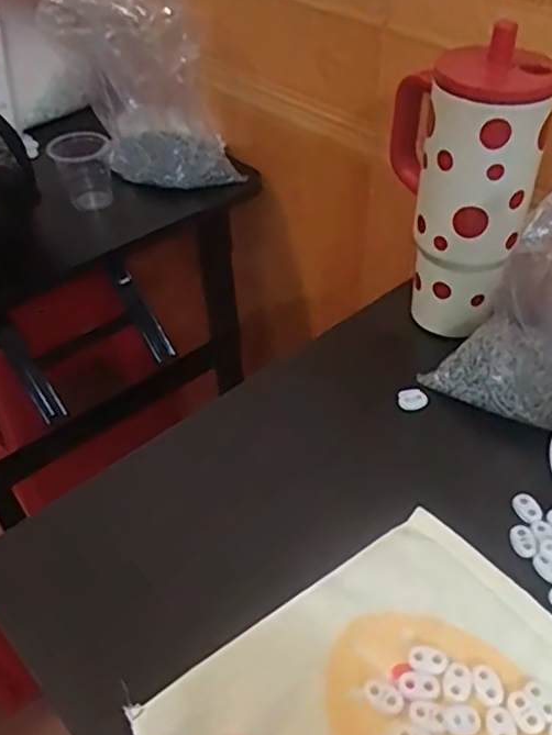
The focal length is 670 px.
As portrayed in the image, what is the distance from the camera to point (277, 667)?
368mm

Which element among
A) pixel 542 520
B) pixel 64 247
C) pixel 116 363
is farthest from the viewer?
pixel 116 363

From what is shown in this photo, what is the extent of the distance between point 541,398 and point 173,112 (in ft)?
1.890

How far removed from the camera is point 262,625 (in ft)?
1.277

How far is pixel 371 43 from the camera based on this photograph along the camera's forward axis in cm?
62.0

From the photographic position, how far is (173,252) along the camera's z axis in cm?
132.4

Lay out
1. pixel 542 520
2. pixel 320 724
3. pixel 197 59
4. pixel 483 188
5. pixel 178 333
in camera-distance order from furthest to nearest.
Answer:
pixel 178 333 > pixel 197 59 > pixel 483 188 > pixel 542 520 > pixel 320 724

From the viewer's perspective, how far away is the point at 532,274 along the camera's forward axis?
42.7 centimetres

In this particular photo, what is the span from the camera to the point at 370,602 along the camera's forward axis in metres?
0.397

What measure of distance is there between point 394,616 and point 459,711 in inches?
2.52

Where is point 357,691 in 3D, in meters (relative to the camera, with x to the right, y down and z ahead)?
(0.045, 0.177, 0.354)

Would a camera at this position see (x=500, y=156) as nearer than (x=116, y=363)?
Yes

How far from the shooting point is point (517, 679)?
355 millimetres

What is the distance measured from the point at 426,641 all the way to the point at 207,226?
569mm

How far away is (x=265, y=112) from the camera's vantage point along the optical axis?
0.843 meters

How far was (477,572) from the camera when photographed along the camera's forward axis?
1.351 ft

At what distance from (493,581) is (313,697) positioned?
5.29 inches

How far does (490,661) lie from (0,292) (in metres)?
0.564

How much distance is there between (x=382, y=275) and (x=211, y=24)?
336 millimetres

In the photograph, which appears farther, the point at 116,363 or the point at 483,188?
the point at 116,363

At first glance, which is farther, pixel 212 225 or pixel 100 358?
pixel 100 358

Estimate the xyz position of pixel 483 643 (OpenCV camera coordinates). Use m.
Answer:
(0.120, 0.160, 0.374)

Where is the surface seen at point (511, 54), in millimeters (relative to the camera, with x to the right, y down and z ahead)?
(161, -212, 457)
